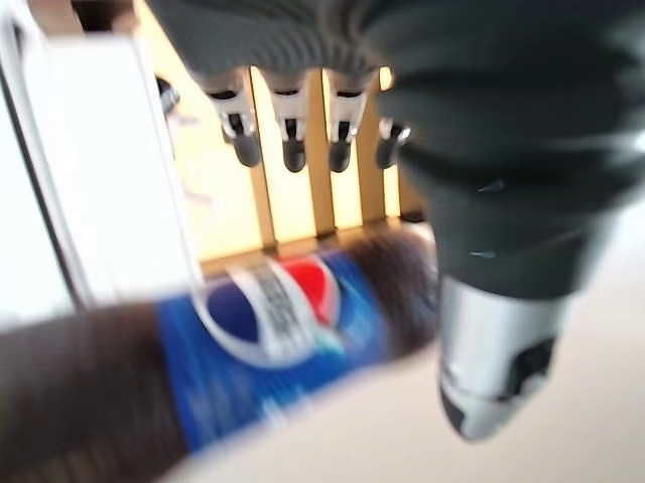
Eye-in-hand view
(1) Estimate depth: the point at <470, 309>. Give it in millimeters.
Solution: 70 mm.
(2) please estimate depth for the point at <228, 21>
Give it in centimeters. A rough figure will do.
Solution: 7 cm.
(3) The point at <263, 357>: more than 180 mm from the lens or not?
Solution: No.
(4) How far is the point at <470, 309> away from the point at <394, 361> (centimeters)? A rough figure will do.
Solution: 5 cm.
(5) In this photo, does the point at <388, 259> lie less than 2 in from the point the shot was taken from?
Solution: No.
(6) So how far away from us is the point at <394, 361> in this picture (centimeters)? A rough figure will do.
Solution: 12 cm.
